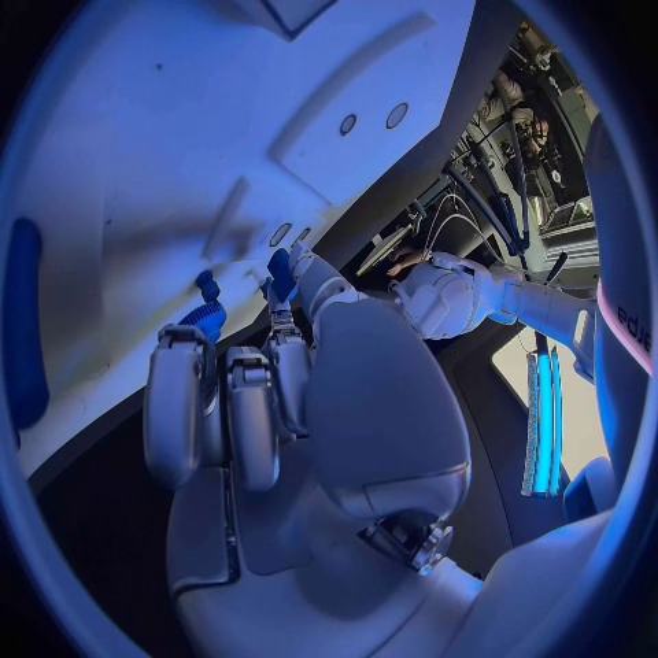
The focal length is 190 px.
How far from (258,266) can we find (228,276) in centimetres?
3.4

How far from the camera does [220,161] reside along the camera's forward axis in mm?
61

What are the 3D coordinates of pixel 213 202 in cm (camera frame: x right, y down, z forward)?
(-5.7, -5.2, 7.6)

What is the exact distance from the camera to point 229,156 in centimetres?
6.3

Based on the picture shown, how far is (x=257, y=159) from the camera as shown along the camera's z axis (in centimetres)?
7.5

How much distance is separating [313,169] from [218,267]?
91mm

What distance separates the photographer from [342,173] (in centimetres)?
12.7

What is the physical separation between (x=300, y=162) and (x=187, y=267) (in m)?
0.088

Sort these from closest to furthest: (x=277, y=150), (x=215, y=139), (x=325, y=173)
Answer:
(x=215, y=139), (x=277, y=150), (x=325, y=173)

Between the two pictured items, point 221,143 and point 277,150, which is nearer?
point 221,143

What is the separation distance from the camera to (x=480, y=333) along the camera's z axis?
2.120 meters

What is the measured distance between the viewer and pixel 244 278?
17.6 centimetres

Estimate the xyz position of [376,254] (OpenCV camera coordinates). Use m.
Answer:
(0.431, -0.494, 1.452)

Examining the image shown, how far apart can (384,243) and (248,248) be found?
1.478 meters

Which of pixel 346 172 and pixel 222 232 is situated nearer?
pixel 222 232

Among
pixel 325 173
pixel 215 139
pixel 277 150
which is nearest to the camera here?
pixel 215 139

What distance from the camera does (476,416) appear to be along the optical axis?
1386 mm

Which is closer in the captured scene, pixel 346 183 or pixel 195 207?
pixel 195 207

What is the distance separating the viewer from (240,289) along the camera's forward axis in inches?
7.40

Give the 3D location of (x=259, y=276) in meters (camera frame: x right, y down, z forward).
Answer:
(-0.063, -0.041, 0.173)

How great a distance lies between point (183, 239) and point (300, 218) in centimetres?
9.8

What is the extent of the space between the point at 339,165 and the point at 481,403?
2.186 metres

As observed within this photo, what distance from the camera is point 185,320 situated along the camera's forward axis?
0.438 feet
